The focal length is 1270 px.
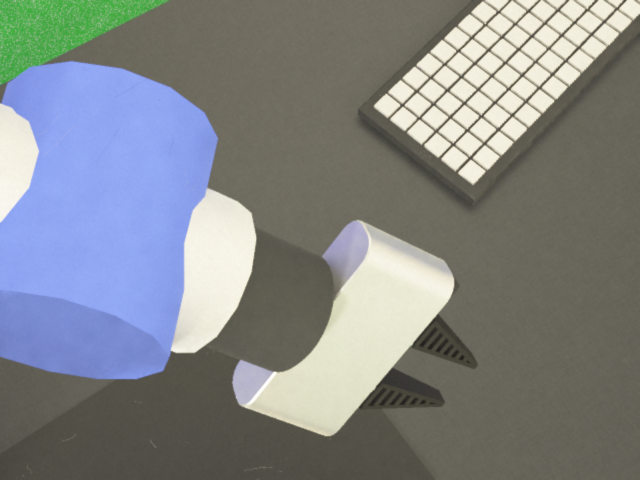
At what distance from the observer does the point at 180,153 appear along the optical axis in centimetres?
57.8

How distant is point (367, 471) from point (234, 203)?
16.26 inches

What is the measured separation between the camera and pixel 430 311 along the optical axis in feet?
2.17

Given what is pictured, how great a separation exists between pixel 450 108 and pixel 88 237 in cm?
60.8

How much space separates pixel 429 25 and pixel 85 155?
0.65 metres

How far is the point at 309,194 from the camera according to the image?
3.534ft

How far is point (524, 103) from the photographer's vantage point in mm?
1105

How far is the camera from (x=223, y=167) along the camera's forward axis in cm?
108.6

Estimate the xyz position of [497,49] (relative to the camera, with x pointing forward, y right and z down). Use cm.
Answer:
(112.4, 15.7, -16.9)

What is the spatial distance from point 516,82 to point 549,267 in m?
0.17

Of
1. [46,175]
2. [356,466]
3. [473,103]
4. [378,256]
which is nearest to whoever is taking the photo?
[46,175]

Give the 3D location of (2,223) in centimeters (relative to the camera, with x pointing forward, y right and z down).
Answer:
(54.3, -13.6, -0.7)

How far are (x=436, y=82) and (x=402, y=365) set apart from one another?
10.20 inches

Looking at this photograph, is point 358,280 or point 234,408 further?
point 234,408

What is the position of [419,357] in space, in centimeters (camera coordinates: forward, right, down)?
(101.8, 8.0, 9.4)

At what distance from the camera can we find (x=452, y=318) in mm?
1033

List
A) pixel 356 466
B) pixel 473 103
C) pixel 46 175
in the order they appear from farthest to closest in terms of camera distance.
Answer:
pixel 473 103 > pixel 356 466 > pixel 46 175

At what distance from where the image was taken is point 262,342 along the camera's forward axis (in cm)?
62.2

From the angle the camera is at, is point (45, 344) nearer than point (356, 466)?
Yes

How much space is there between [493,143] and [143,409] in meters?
0.37

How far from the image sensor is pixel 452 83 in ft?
3.64

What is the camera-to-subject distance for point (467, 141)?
1084 millimetres

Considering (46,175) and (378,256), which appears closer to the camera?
(46,175)
